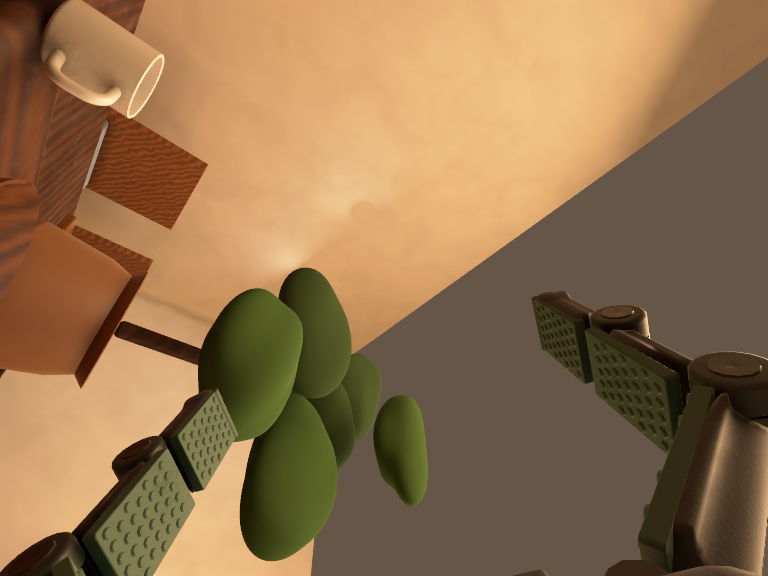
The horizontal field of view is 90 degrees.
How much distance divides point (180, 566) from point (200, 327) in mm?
1715

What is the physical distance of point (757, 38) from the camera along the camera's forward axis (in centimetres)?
188.8

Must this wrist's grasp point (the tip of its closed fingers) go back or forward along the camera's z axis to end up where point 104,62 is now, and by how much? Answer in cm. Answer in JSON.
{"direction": "forward", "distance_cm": 19.5}

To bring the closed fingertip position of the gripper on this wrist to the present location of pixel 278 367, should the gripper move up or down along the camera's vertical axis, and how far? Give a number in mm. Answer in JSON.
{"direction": "down", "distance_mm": 109}

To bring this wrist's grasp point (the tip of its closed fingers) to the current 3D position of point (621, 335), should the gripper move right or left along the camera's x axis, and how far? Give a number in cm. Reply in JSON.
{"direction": "right", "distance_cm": 7.0}

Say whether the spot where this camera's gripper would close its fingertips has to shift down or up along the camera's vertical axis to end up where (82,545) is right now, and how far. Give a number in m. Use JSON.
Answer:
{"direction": "down", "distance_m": 0.033}

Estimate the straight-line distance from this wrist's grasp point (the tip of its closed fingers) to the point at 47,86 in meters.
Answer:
0.490

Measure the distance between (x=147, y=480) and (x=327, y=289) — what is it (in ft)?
3.016

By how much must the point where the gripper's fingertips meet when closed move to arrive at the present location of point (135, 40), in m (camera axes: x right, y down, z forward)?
(-0.242, -0.278, 0.212)

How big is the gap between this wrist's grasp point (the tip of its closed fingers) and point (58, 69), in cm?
40.2

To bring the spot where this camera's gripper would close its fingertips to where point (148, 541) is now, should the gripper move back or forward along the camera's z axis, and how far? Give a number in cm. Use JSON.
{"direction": "back", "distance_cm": 5.7}

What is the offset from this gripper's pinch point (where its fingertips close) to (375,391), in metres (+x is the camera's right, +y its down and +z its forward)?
(-0.024, 0.283, 1.018)

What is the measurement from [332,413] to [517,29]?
1.934 meters

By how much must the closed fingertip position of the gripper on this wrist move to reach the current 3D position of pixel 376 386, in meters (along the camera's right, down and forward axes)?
(-0.021, 0.271, 1.028)

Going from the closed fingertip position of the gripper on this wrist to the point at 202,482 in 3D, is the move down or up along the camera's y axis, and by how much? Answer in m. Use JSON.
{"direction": "down", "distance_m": 0.036}

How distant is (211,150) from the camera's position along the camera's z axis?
2.266 m

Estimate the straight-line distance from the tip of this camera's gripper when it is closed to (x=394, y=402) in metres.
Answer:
0.890

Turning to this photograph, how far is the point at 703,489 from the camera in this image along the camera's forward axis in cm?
6.2

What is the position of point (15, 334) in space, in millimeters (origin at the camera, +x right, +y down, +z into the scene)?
(-552, 70, 578)

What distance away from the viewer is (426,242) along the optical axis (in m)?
2.799
